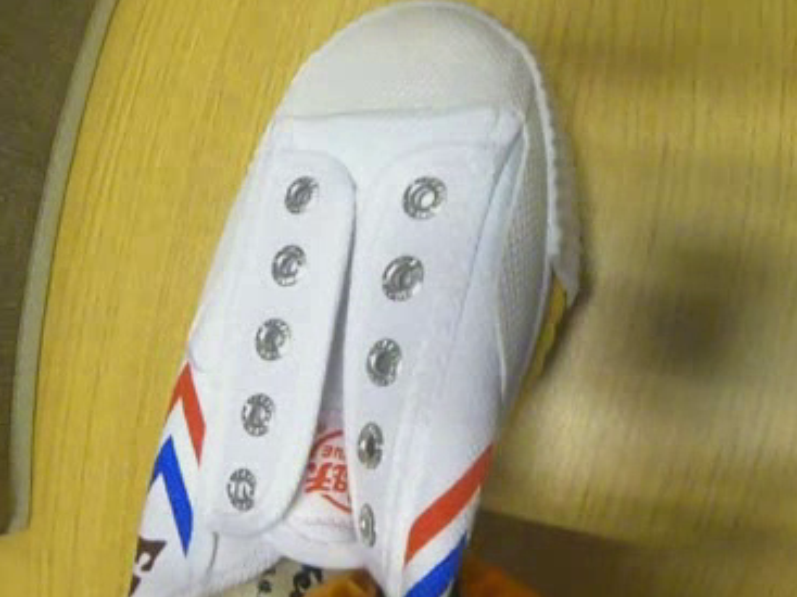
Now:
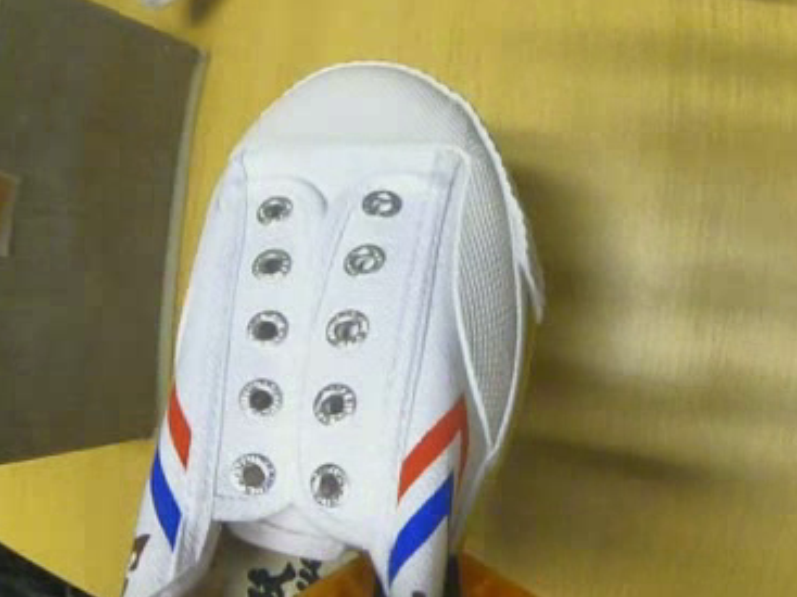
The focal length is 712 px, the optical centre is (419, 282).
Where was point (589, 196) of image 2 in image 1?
out of view
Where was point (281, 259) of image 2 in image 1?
moved
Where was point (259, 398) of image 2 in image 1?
moved
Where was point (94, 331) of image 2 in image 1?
out of view
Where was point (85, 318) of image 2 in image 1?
out of view
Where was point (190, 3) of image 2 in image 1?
out of view
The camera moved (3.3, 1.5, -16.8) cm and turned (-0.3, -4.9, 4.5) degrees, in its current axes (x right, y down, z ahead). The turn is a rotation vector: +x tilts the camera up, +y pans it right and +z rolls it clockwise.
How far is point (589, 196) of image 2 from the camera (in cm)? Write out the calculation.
In image 1: out of view, so can't triangulate
Depth by eye ~ 33.0 cm
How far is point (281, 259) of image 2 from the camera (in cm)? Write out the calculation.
In image 1: it moved, so can't triangulate
Depth by eye ~ 15.0 cm
